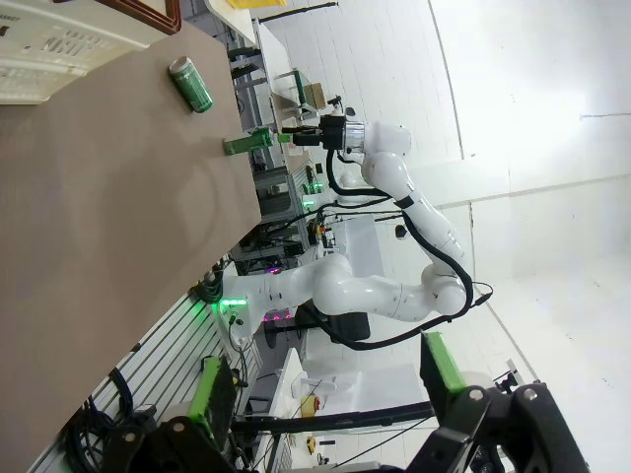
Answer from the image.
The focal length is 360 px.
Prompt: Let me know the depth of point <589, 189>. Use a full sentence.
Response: The z-distance from the camera to point <589, 189> is 13.6 feet.

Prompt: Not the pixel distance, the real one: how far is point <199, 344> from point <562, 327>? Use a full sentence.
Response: The direct distance between point <199, 344> and point <562, 327> works out to 13.5 feet.

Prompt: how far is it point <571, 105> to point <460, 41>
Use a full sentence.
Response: Measured point to point, point <571, 105> and point <460, 41> are 6.0 feet apart.

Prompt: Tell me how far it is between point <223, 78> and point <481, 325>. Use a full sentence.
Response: Going straight from point <223, 78> to point <481, 325> covers 13.4 feet.

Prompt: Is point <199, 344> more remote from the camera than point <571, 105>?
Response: No.

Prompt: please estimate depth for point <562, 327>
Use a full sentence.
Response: The range from the camera to point <562, 327> is 11.1 feet.

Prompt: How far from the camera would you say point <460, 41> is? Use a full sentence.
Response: From the lens, point <460, 41> is about 12.6 feet away.

